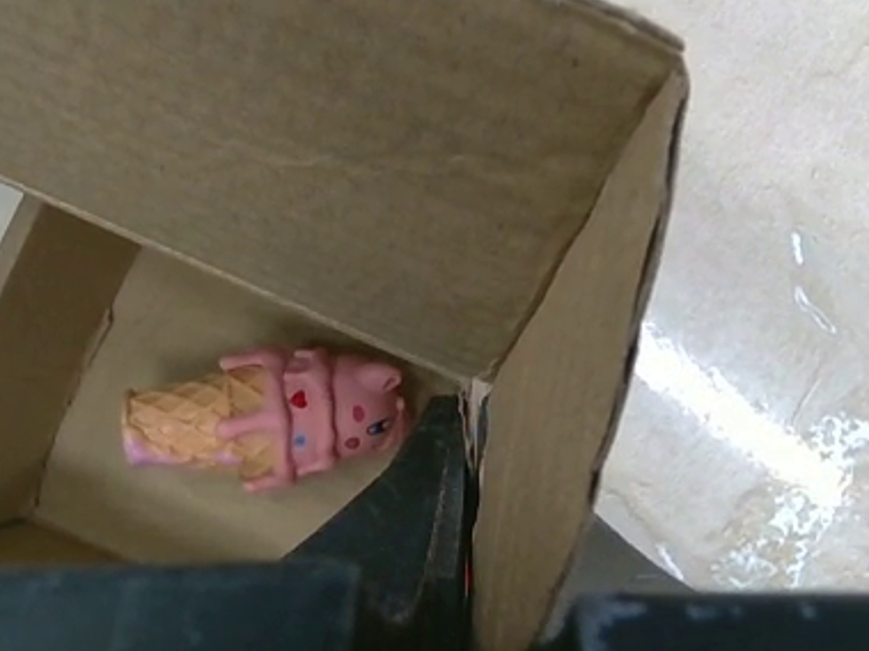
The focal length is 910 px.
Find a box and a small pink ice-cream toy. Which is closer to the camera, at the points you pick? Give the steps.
Box: pixel (276, 115), depth ≈ 7.7 cm
Small pink ice-cream toy: pixel (276, 418), depth ≈ 22.7 cm
Comparison: 7.7 < 22.7
Answer: box
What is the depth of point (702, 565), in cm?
26.2
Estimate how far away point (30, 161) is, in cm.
9.6
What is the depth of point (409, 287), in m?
0.091
